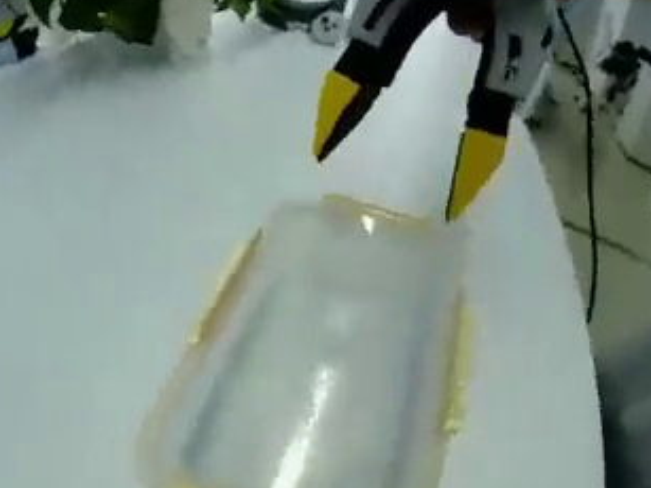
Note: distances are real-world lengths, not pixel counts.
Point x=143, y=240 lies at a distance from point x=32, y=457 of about 17.3 centimeters.
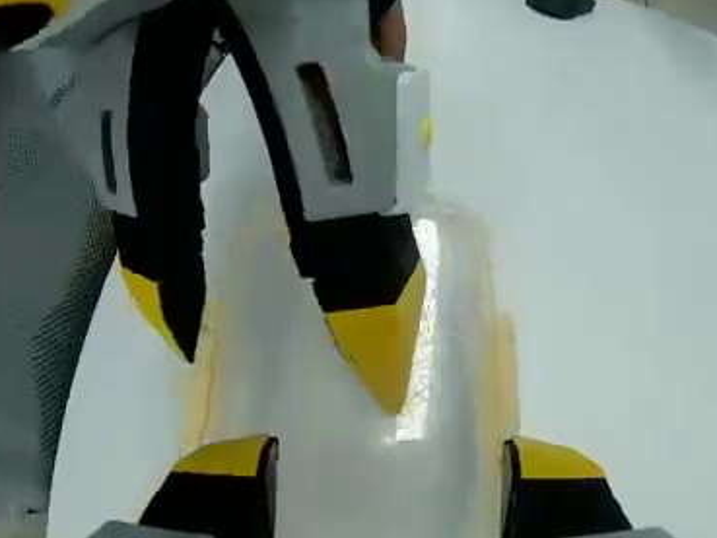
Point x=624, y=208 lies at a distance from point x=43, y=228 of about 42.4 centimeters.
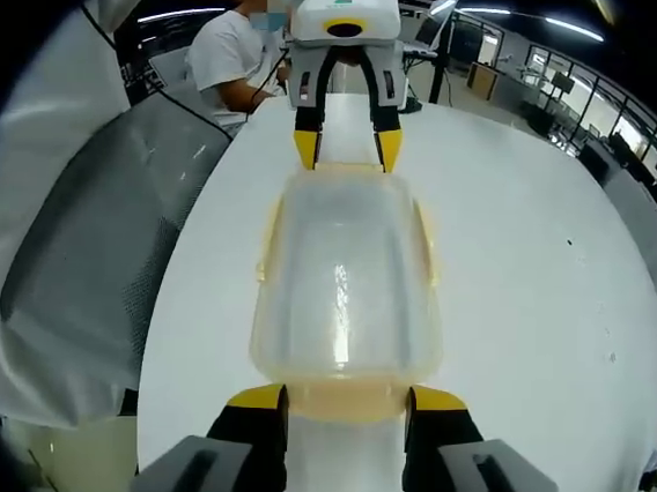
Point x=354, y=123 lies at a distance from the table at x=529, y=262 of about 39.1 centimeters.
